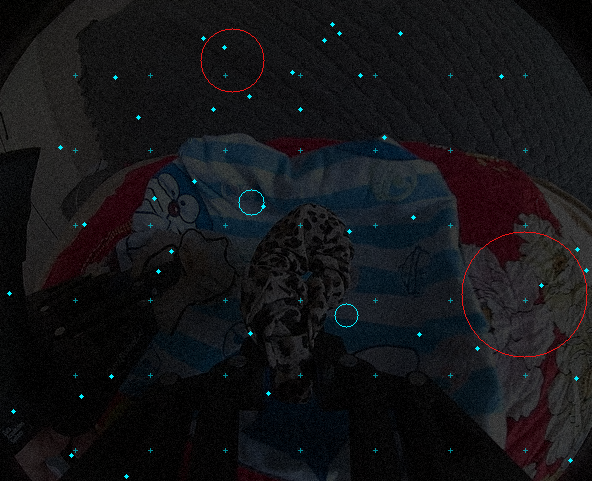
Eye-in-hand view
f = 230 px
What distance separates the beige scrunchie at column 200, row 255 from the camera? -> 17.2 cm
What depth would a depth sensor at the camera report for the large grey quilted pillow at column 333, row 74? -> 30.6 cm
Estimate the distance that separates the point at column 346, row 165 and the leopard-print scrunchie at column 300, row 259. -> 10.1 cm
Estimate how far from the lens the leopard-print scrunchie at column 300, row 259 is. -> 10.8 cm
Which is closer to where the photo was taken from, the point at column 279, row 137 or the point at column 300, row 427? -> the point at column 300, row 427
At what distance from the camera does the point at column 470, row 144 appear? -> 31.6 cm
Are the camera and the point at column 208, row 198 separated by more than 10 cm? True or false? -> true
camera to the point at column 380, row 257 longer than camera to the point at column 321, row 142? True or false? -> false
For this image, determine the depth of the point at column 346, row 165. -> 16.5 cm
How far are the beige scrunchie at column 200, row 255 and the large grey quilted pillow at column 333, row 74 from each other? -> 38.6 cm
